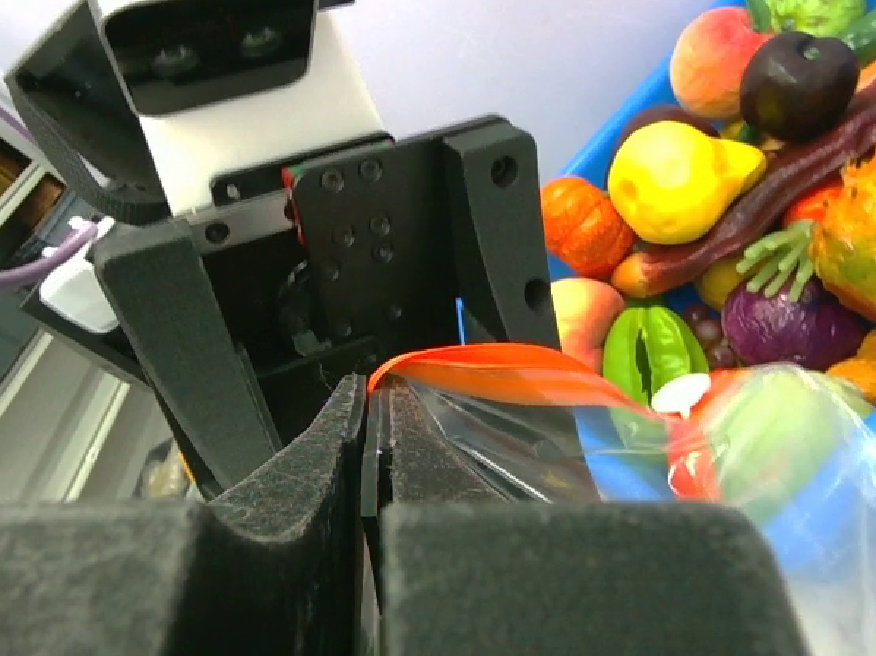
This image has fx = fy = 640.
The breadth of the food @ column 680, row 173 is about 7.1 cm.
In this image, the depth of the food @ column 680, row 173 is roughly 36.2 cm.
